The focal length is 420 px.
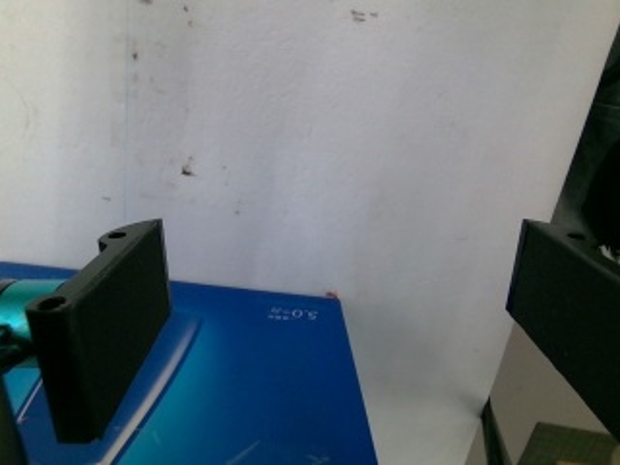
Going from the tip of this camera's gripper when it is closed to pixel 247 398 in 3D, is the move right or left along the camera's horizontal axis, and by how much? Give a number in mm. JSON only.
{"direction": "left", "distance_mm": 38}

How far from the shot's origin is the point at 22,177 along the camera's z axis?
0.275m

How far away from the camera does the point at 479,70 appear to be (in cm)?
27.1

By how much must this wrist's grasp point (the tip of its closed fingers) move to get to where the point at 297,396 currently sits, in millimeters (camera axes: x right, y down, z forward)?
(-14, 73, 93)

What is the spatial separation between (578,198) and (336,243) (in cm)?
29.0

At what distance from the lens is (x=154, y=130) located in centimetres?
27.0

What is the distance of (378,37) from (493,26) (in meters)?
0.072

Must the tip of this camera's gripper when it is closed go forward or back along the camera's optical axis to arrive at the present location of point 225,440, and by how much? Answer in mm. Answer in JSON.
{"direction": "forward", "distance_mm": 60}

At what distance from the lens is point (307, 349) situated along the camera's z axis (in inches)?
9.70

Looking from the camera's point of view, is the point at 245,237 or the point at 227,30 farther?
the point at 245,237

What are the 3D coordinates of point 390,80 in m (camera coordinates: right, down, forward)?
(0.051, -0.097, 0.269)

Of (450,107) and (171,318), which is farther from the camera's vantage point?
(450,107)

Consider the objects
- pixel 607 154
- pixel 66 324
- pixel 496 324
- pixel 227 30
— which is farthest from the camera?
pixel 607 154

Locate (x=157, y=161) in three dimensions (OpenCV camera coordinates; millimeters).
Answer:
(-101, -47, 277)

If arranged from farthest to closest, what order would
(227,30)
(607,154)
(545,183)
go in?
(607,154), (545,183), (227,30)

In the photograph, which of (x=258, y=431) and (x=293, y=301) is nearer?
(x=258, y=431)

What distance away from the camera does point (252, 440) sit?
0.577 ft

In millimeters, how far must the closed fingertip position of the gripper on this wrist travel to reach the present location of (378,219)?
192

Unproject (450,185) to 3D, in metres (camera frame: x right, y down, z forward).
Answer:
(0.098, -0.033, 0.295)

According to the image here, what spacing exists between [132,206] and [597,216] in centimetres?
42.6

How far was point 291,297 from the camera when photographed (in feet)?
1.013

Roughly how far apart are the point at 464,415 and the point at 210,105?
32.5cm

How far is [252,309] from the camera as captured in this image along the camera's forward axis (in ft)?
0.930

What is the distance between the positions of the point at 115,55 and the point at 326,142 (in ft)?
0.463

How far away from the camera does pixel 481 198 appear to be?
11.79 inches

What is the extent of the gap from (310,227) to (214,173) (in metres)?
0.076

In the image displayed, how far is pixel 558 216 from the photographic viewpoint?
44.1 centimetres
